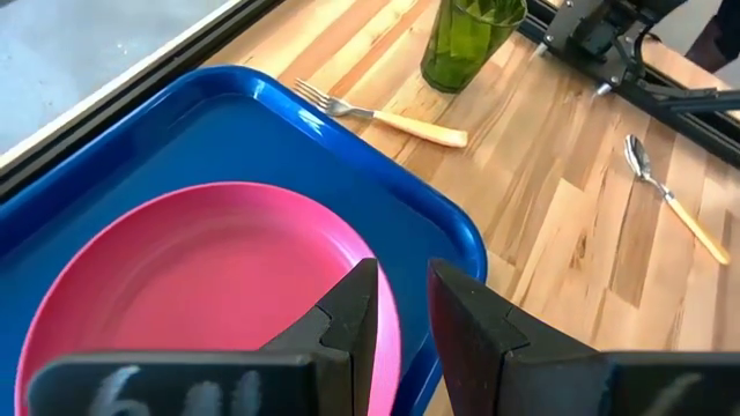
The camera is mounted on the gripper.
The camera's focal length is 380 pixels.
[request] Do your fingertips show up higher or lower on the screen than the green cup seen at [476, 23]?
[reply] lower
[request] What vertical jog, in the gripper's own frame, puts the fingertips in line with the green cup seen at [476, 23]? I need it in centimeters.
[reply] up by 10.5cm
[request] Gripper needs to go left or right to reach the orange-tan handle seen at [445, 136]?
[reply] right
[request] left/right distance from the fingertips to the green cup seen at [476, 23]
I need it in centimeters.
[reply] right by 9.3cm
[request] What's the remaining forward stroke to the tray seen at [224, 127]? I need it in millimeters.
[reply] 284mm
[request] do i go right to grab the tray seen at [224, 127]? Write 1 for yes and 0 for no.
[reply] 0
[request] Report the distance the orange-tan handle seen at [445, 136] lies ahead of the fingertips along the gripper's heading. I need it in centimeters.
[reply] 33.1cm
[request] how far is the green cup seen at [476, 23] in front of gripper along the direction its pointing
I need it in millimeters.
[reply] 319mm
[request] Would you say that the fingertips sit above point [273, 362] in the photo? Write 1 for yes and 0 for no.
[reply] 1
